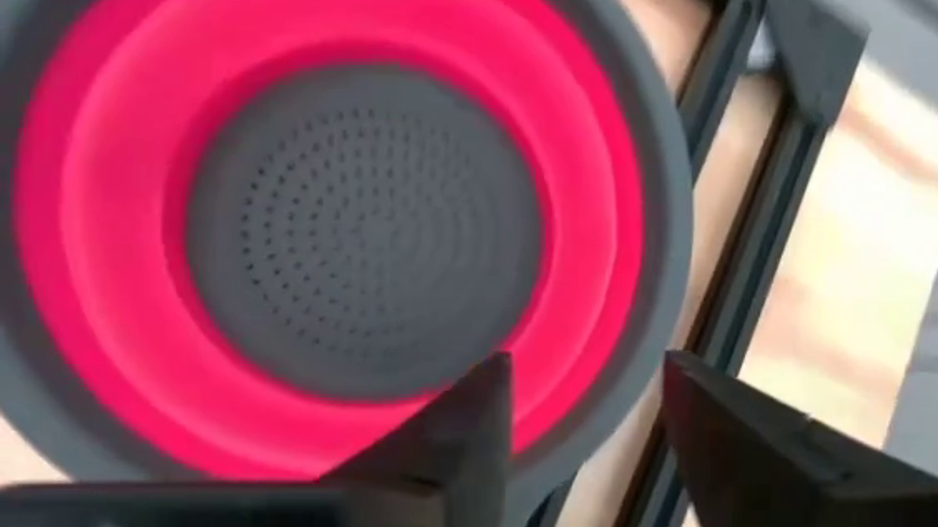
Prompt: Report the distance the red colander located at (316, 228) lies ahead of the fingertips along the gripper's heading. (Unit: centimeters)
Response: ~12.1 cm.

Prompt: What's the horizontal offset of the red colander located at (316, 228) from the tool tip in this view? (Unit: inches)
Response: Left by 4.0 in.

